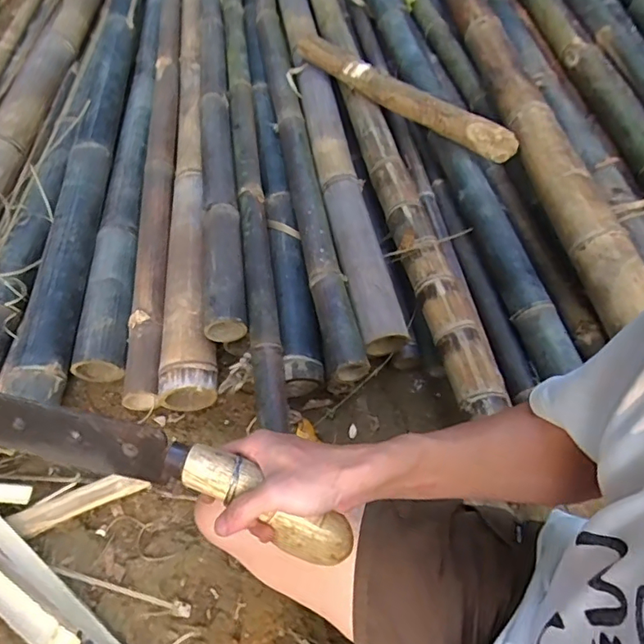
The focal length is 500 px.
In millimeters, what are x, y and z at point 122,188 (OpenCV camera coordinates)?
(-460, -310, 1112)

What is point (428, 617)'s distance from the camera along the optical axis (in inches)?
19.14

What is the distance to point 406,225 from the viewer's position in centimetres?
97.0

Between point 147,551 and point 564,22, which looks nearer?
point 147,551

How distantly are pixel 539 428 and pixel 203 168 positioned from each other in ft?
2.98

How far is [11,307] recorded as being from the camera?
0.94m

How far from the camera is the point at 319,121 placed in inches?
46.34

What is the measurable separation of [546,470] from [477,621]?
7.20 inches

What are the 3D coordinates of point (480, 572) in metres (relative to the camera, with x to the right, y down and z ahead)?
(0.154, 0.243, 0.510)

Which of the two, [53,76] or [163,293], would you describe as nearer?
[163,293]

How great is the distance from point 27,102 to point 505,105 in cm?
124.2

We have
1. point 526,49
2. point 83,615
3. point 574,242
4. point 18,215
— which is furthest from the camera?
point 526,49

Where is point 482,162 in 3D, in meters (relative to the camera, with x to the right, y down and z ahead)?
(0.366, -0.367, 1.133)

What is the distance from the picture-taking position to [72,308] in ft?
2.99

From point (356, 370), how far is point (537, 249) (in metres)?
0.50

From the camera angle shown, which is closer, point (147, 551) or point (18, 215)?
point (147, 551)

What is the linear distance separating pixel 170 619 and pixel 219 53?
4.342 feet

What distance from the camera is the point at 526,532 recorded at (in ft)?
1.81

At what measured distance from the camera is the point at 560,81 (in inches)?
48.07

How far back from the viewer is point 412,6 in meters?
1.60

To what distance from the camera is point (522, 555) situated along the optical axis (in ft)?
1.74

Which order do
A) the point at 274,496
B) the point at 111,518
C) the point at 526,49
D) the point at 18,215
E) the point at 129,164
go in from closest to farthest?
the point at 274,496
the point at 111,518
the point at 18,215
the point at 129,164
the point at 526,49

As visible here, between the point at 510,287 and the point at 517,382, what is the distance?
174mm
